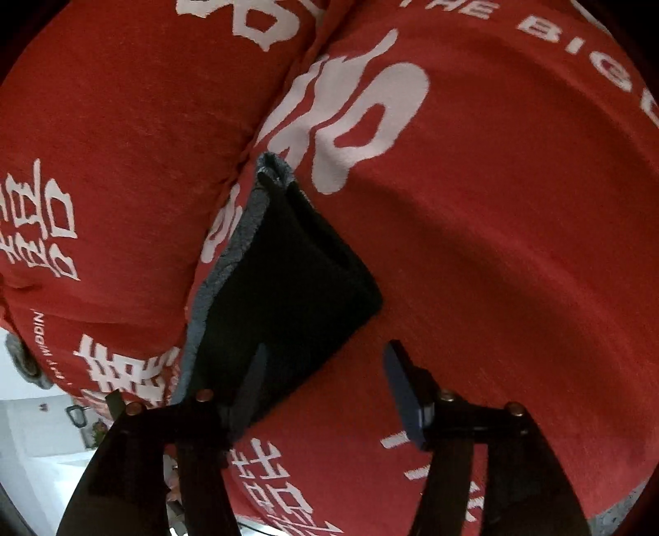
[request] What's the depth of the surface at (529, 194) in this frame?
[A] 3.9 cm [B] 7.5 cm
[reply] B
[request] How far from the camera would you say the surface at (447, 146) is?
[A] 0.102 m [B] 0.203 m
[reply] A
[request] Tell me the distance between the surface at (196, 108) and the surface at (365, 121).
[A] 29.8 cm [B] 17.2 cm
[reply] B
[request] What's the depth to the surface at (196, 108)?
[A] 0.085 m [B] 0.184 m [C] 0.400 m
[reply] B
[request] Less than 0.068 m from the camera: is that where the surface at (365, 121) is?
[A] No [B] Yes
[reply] A
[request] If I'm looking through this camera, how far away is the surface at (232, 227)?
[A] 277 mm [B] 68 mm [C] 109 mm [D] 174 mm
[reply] A
